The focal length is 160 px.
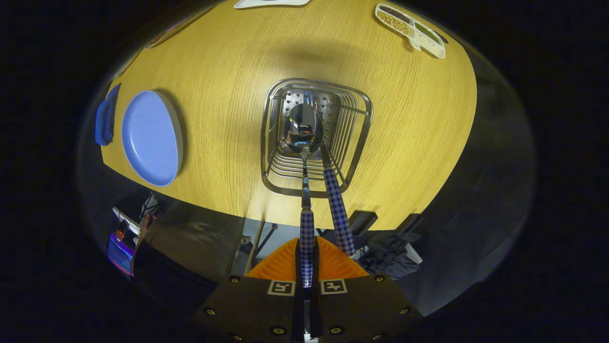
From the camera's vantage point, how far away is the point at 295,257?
0.339 ft

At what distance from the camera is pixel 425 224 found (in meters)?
0.370

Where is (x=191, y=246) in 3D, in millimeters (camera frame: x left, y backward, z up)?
(314, -291, -210)

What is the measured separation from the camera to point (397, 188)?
0.899ft

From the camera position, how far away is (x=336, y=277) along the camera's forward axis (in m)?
0.076

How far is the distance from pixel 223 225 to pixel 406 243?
0.786 meters

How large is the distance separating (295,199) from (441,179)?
1.122 ft

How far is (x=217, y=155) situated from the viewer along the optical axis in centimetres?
21.5

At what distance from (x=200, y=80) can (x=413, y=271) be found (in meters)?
0.975

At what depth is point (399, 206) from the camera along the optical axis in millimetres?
305

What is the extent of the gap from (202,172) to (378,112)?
0.306 m

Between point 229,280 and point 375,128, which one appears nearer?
point 229,280

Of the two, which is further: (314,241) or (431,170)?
(431,170)

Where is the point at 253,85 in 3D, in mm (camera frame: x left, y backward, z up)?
(71, -161, 137)

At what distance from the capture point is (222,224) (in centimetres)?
43.9

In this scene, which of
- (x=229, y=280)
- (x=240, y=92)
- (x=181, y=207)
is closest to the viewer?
(x=229, y=280)

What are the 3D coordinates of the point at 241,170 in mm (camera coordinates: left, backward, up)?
(106, -235, 14)

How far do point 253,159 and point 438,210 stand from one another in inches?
18.95

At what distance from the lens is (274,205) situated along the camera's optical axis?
0.927 feet

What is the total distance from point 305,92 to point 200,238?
0.472 meters

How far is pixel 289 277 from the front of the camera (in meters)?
0.077

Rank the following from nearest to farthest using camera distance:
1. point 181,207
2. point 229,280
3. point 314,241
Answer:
1. point 229,280
2. point 314,241
3. point 181,207

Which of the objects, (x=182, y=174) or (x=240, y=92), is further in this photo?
(x=182, y=174)
